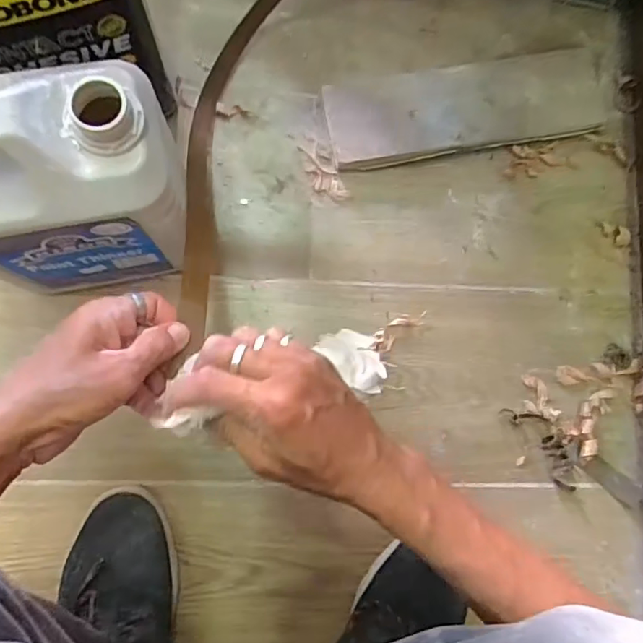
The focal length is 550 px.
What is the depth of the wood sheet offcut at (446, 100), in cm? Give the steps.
Edges: (328, 130), (601, 86)
Physical span ≈ 28.6 cm
Span in pixels = √((601 - 328)² + (130 - 86)²) = 277 px
Depth = focal length × physical span / span in pixels = 550 × 28.6 / 277 = 56.8 cm
